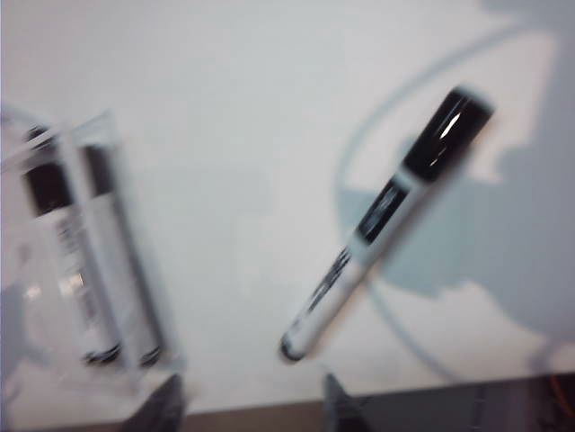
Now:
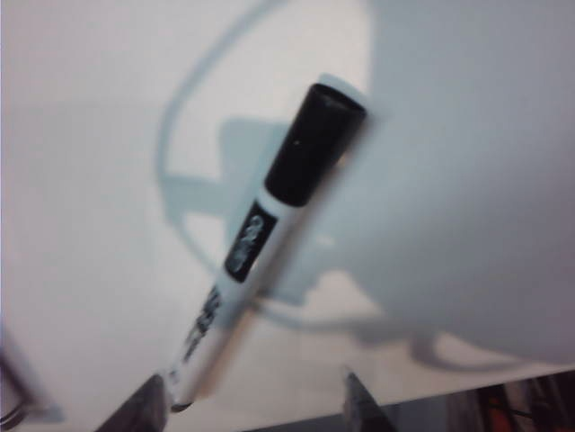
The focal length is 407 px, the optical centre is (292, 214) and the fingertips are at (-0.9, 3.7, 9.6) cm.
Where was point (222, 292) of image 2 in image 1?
[352, 250]
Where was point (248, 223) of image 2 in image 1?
[384, 195]
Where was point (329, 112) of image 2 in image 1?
[465, 107]
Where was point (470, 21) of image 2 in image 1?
out of view
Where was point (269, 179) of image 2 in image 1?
[408, 157]
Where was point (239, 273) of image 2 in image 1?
[369, 235]
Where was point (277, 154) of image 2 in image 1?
[418, 138]
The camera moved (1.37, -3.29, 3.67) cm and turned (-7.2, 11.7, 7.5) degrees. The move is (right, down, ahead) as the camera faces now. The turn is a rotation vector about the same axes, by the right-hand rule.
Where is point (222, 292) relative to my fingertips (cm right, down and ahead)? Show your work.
Same point in image 1: (352, 250)
Lens distortion: small
Corrected for the turn = (352, 250) rotated by (7.2, -11.7, -7.5) degrees = (269, 196)
Parallax in y = 196 - 292 = -96 px
Pixels from centre = 196 - 214 = -18 px
Depth = (focal length * move down - pixels from centre * move ahead) / parallax = (407 * (-3.29) - (-18) * 3.67) / (-96) = (-1339.03 - (-66.06)) / (-96) = -1272.97 / (-96) = 13.3 cm
Right of the camera = (x - centre x) * depth / focal length = (222 - 292) * 13.3 / 407 = -2.3 cm
Down from the camera = (y - centre y) * depth / focal length = (292 - 214) * 13.3 / 407 = 2.5 cm
From the fingertips = (right, down, depth) - fingertips = (-2.3, 2.5, 13.3) - (-0.9, 3.7, 9.6) = (-1.4, -1.2, 3.7) cm
If I closed now, would that point be between the fingertips? no
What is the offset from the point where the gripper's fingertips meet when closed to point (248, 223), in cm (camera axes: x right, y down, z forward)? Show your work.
Same point in image 1: (384, 195)
Lens distortion: small
Corrected for the turn = (384, 195) rotated by (7.2, -11.7, -7.5) degrees = (294, 138)
Parallax in y = 138 - 223 = -85 px
Pixels from centre = 138 - 214 = -76 px
Depth = (focal length * move down - pixels from centre * move ahead) / parallax = (407 * (-3.29) - (-76) * 3.67) / (-85) = (-1339.03 - (-278.92)) / (-85) = -1060.11 / (-85) = 12.5 cm
Right of the camera = (x - centre x) * depth / focal length = (248 - 292) * 12.5 / 407 = -1.4 cm
Down from the camera = (y - centre y) * depth / focal length = (223 - 214) * 12.5 / 407 = 0.3 cm
From the fingertips = (right, down, depth) - fingertips = (-1.4, 0.3, 12.5) - (-0.9, 3.7, 9.6) = (-0.5, -3.4, 2.9) cm
If I closed now, would that point be between the fingertips? no
